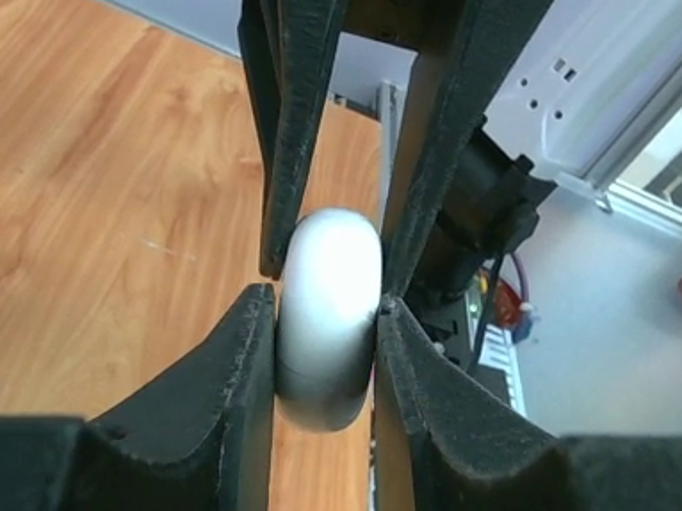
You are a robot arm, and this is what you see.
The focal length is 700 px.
1. What is the depth value of the spot at (120, 435)? Measure in centimetres. Digits only.
7.3
2. Measure how much further back the spot at (634, 95) is relative to the spot at (323, 275). Measure in centimetres. Digits only.
65.9
3. In this picture, how far from the camera is the spot at (579, 257)? Measure in centimetres. Digits only.
74.7
4. depth from camera for the spot at (584, 61)
Measure in centimetres. Digits only.
45.8
